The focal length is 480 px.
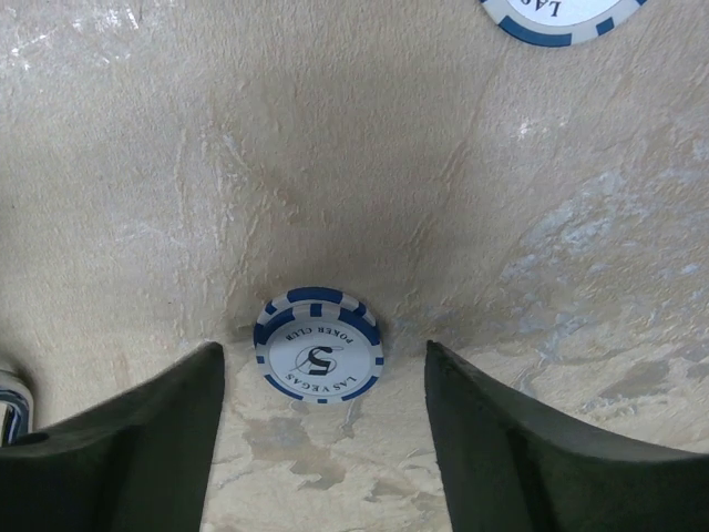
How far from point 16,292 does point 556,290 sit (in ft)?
0.542

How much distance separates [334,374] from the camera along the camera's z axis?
0.517ft

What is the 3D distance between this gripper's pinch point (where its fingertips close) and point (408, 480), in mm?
80

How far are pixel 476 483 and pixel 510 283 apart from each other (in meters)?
0.061

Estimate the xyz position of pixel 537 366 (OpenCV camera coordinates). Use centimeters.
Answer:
(5.9, 3.3, 15.8)

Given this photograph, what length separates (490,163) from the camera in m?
0.121

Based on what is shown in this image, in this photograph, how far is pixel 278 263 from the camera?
0.138 meters

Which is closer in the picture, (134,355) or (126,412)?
(126,412)

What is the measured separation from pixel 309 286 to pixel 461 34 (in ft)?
0.251

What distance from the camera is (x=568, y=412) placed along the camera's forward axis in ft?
0.556

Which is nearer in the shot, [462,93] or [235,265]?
[462,93]

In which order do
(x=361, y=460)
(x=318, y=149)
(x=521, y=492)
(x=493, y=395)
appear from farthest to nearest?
(x=361, y=460)
(x=318, y=149)
(x=493, y=395)
(x=521, y=492)

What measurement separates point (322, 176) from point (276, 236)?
22 millimetres

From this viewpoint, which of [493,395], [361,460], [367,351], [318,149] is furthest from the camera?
[361,460]

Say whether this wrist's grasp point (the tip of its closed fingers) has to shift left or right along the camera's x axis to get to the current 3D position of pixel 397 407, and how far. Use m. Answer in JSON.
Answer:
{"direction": "right", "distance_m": 0.024}

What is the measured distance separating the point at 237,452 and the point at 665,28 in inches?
7.31

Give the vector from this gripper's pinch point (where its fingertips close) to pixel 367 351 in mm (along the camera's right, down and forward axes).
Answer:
(13, -1, 4)

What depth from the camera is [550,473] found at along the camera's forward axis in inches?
2.67

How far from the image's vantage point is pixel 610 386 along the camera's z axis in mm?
162

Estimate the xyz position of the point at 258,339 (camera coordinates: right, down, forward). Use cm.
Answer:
(-3.0, 2.3, 15.0)

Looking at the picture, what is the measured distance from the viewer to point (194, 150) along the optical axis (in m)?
0.121

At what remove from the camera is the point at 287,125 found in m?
0.117

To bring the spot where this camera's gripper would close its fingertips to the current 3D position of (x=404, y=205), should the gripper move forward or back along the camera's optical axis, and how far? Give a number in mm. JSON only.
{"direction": "back", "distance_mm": 20}

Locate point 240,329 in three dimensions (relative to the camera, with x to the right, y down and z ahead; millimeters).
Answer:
(-36, 20, 152)

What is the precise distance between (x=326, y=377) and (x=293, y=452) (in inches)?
1.86

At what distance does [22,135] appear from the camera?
119mm
